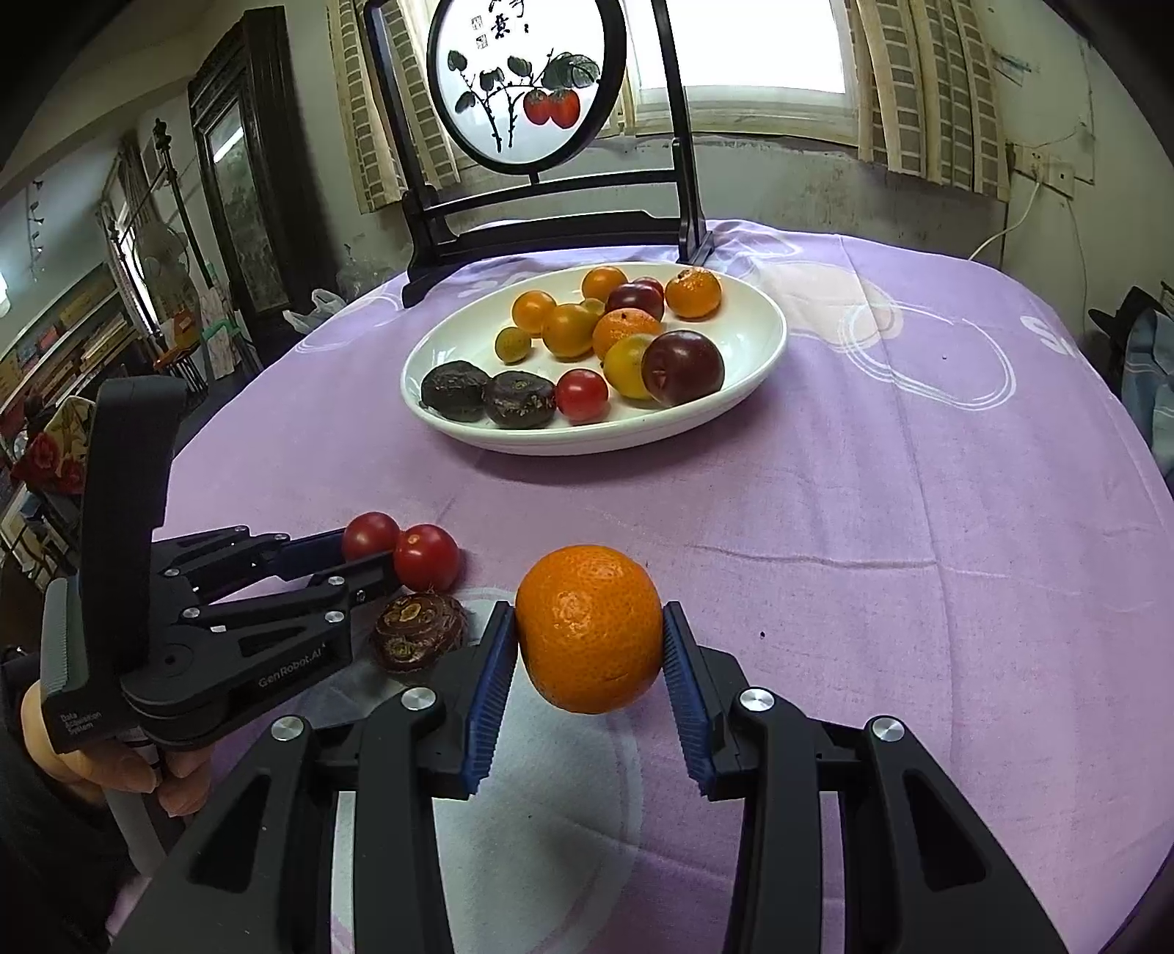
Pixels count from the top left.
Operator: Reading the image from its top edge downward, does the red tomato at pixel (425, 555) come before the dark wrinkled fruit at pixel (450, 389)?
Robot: no
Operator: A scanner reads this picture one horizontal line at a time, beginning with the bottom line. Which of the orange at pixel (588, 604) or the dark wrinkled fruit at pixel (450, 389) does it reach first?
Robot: the orange
